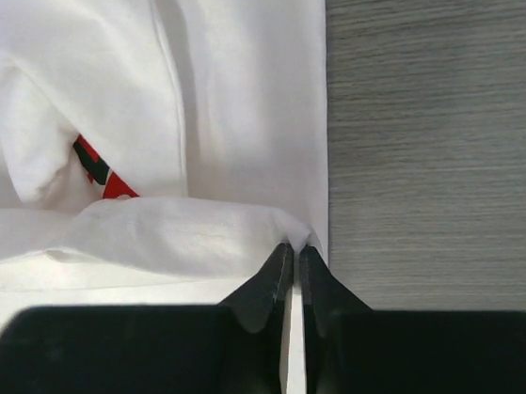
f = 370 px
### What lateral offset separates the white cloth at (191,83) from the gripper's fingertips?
Around 1.9 inches left.

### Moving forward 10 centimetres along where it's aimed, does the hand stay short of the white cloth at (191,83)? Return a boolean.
False

